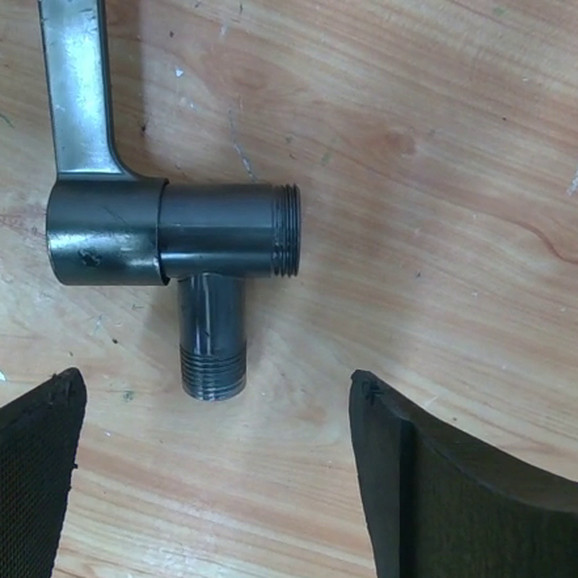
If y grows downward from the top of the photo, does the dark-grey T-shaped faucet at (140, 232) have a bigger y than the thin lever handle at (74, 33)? Yes.
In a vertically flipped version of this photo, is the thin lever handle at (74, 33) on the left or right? Left.
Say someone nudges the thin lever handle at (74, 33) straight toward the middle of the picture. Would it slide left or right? Right.
